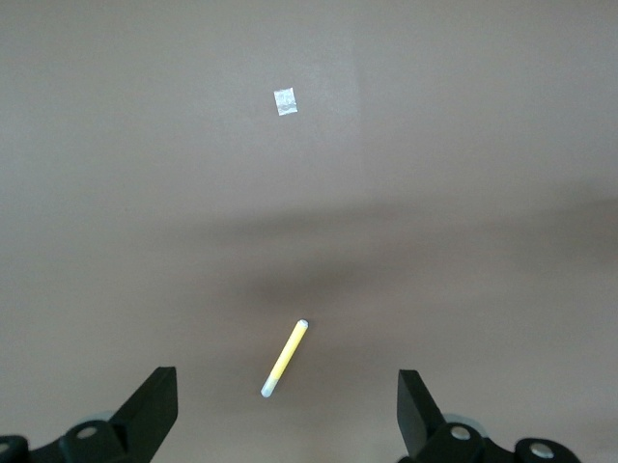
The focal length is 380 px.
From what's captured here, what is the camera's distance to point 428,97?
0.466 m

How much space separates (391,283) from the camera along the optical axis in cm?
52.4

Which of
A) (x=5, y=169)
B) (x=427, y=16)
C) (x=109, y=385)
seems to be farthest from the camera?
(x=109, y=385)

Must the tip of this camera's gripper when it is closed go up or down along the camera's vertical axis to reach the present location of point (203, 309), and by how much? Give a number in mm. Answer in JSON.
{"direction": "down", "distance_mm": 42}

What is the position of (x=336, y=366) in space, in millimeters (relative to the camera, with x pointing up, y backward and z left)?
(-194, -554, -36)

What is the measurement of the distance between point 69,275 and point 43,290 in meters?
0.044

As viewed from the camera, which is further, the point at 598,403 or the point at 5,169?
the point at 598,403

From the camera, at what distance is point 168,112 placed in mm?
465

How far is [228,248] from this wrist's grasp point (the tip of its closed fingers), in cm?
36.2

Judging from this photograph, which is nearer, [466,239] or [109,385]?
[466,239]

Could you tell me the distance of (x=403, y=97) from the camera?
0.466 m

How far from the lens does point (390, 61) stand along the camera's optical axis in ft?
1.494

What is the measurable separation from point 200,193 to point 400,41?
313mm

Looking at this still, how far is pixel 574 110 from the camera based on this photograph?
47.3 cm

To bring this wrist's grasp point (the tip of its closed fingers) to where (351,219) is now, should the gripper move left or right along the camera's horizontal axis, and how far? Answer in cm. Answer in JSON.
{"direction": "right", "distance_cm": 6.4}

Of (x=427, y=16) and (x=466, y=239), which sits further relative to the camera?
(x=466, y=239)

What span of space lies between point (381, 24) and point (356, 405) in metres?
0.530

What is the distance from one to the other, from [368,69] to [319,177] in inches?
5.67

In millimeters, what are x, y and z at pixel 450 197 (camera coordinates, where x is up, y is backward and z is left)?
(51, -497, -184)

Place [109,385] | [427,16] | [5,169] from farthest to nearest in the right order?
[109,385]
[5,169]
[427,16]

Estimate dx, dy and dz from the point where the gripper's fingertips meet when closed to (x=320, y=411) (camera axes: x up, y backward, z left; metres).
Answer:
(-0.208, -0.409, -0.023)

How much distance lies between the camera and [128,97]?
0.460 meters

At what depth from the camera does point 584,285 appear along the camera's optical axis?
531mm

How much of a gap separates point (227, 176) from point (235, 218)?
0.057 meters

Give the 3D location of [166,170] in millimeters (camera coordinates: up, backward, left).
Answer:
(85, -482, 188)

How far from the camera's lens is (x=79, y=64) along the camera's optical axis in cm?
44.9

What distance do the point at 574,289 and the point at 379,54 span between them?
0.426m
